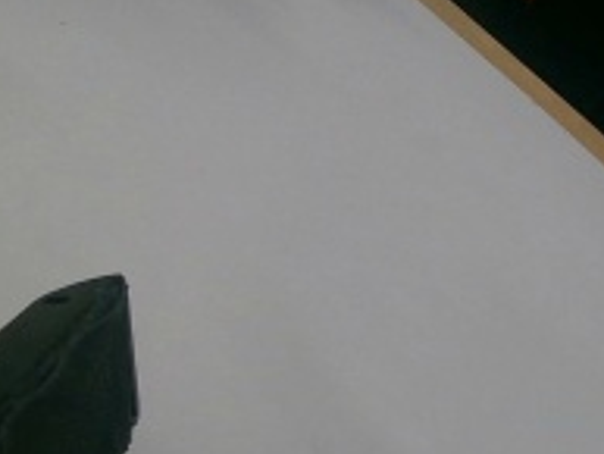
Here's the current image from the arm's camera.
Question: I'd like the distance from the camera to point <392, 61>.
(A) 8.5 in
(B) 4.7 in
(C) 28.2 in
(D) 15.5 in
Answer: D

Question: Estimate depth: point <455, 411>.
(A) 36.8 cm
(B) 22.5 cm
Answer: B

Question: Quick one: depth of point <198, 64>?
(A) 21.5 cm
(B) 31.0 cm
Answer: B

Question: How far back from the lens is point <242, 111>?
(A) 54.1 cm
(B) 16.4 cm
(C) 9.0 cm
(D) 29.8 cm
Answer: D

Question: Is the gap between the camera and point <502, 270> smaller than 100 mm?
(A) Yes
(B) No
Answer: B

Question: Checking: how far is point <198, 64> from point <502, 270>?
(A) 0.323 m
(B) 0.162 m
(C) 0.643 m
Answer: B

